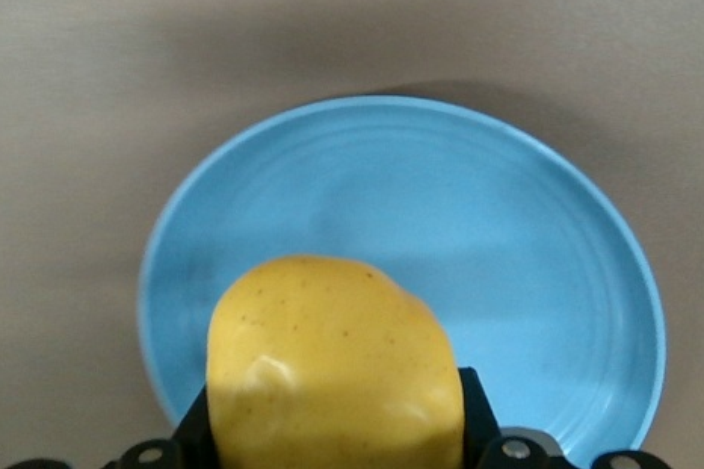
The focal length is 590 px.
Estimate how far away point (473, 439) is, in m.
0.121
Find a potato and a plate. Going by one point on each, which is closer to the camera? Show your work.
Potato: pixel (336, 386), depth ≈ 12.0 cm
Plate: pixel (426, 189), depth ≈ 21.7 cm
Depths: 12.0 < 21.7
Closer to the camera: potato
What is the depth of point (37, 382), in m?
0.283
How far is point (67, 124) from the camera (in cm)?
23.8
